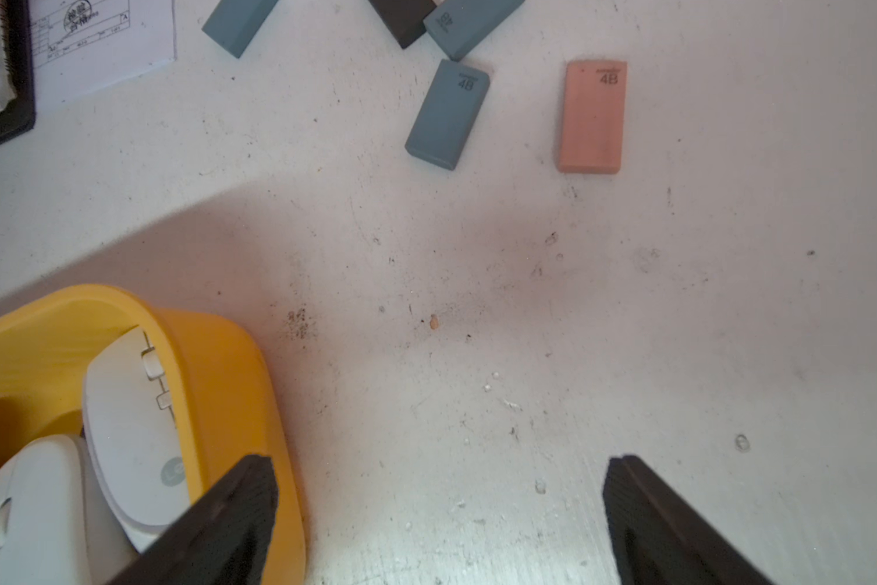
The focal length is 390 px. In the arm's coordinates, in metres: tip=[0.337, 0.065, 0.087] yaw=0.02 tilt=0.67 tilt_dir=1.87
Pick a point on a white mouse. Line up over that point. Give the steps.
White mouse: pixel (126, 398)
Where the gripper would land: (491, 415)
Gap right in the image: about -0.145 m
Gap up in the image: about 0.007 m
Image right, in the arm's axes = (cos(yaw), sin(yaw)) = (cos(0.02), sin(0.02)) = (1.000, 0.020)
Image up, in the arm's axes = (-sin(yaw), cos(yaw)) = (-0.020, 1.000)
Move = gap right * image right + gap up * image up = -0.145 * (1.000, 0.020) + 0.007 * (-0.020, 1.000) = (-0.145, 0.004) m
New position = tip + move = (0.337, 0.065) + (-0.145, 0.004) = (0.192, 0.069) m
Distance to move = sqrt((-0.145)^2 + 0.004^2) = 0.145 m
Lined up before moving (within 0.02 m)? 0.145 >= 0.02, so no
